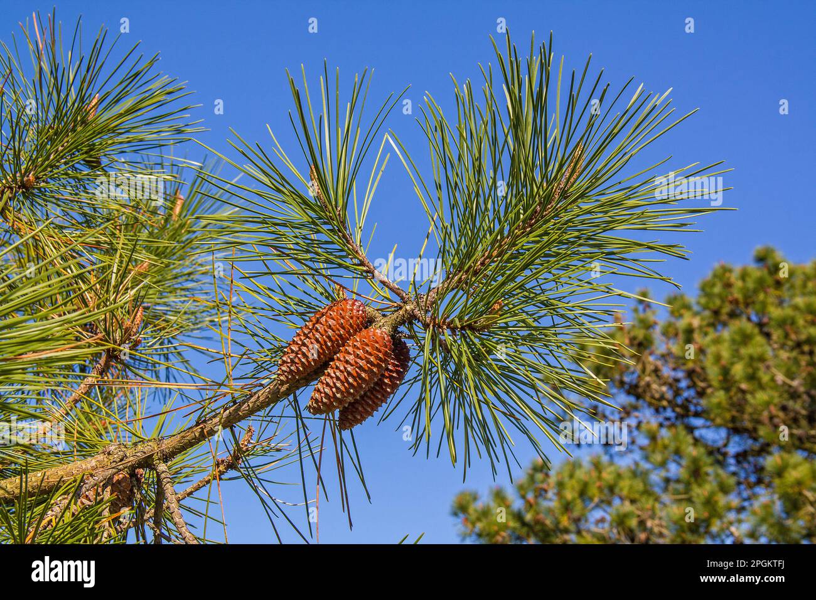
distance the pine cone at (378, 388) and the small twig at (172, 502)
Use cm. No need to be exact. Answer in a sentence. distance from the pine cone at (378, 388) to the small twig at (172, 502) is roughly 21 centimeters
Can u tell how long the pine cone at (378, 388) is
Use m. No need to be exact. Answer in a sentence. The actual length of the pine cone at (378, 388) is close to 0.09 meters.
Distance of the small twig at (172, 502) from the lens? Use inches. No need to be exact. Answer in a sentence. The small twig at (172, 502) has a depth from the camera of 31 inches.
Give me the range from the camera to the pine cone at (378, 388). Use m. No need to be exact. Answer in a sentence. The distance from the camera to the pine cone at (378, 388) is 0.77 meters.
